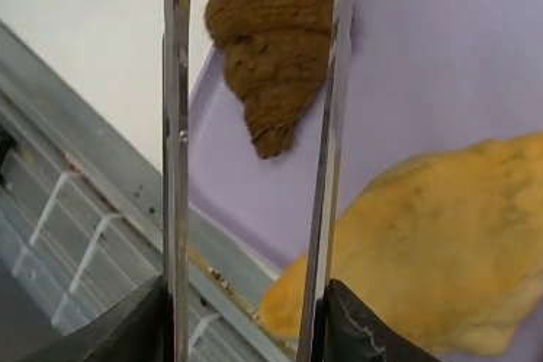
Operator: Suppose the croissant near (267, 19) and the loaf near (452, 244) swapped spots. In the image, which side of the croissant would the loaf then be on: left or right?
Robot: left
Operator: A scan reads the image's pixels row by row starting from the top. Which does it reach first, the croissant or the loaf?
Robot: the croissant
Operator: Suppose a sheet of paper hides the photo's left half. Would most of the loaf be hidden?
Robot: no
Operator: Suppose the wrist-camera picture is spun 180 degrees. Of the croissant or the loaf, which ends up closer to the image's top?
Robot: the loaf
